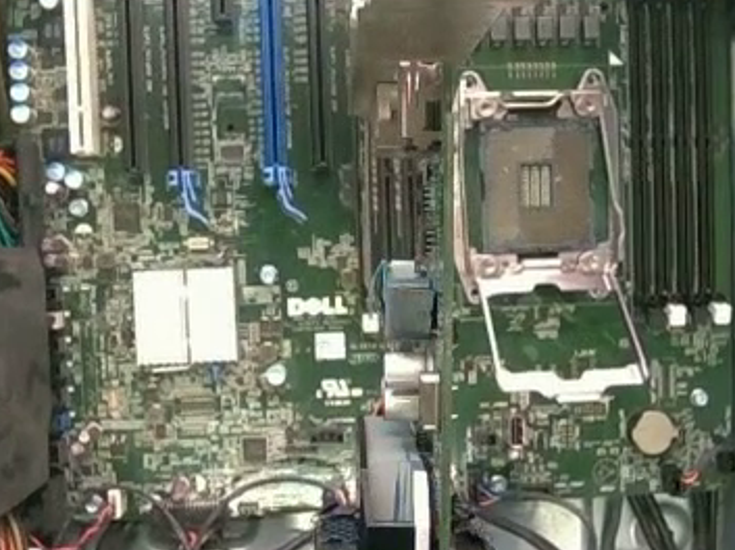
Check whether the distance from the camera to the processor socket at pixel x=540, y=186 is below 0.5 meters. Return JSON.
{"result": true}
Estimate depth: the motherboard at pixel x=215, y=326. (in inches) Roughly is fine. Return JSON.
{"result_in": 14}
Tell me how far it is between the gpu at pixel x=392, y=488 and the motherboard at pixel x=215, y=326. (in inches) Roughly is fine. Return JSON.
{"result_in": 9}
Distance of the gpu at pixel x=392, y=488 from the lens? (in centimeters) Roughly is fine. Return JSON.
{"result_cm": 14}
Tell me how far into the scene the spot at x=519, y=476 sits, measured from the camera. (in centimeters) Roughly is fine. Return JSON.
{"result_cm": 37}
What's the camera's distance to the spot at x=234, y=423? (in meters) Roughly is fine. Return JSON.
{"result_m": 0.37}
